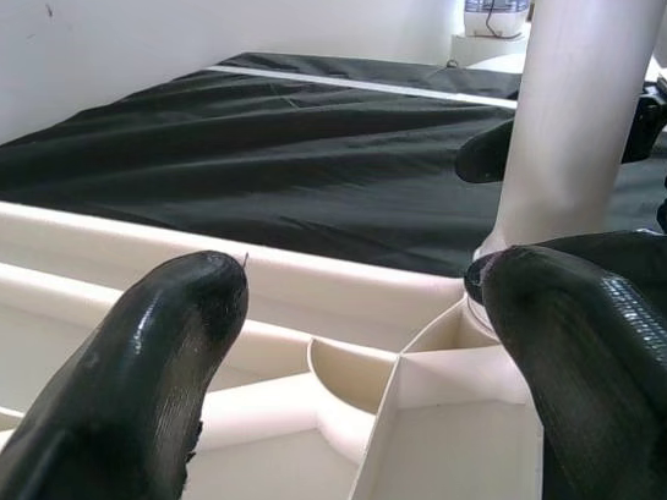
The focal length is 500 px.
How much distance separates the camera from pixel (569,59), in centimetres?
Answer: ~13.9 centimetres
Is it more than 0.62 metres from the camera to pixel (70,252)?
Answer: no
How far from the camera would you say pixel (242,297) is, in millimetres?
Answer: ~94 millimetres
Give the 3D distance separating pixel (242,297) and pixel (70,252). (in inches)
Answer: ~8.5 inches
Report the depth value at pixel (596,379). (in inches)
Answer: ~2.6 inches
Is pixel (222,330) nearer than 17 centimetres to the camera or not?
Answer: yes
